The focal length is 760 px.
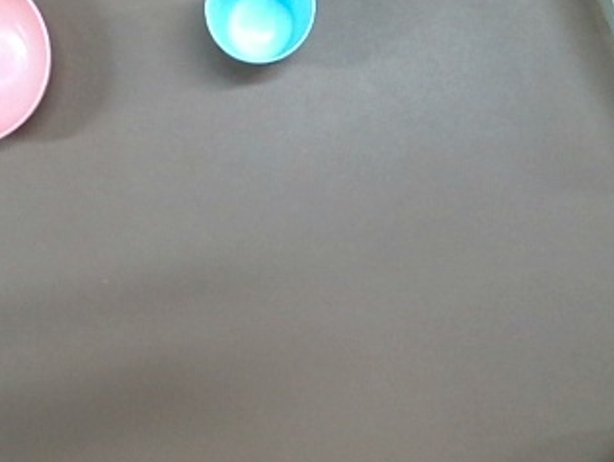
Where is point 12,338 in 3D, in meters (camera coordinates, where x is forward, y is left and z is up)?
(0.617, 0.251, -0.092)

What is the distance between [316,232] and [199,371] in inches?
5.98

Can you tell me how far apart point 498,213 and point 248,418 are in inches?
10.44

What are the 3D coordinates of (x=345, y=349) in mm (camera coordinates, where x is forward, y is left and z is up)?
(634, -31, -99)

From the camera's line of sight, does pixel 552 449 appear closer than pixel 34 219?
No

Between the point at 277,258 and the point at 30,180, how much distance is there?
216 mm

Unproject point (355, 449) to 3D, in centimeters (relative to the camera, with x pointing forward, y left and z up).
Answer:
(64.3, -3.9, -18.4)

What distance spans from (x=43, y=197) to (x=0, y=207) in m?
0.038

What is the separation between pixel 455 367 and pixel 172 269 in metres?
0.247

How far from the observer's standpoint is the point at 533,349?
644mm

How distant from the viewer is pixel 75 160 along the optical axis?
60.6 centimetres

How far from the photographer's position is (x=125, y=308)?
0.620 meters

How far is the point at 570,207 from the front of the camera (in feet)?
2.083

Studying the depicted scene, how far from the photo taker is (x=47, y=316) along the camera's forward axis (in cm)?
61.7

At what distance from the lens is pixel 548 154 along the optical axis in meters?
0.630

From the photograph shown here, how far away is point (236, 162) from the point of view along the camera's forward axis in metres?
0.615

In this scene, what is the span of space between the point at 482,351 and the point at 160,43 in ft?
1.194

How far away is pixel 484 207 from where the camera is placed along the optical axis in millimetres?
631

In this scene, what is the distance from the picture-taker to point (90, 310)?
2.030ft
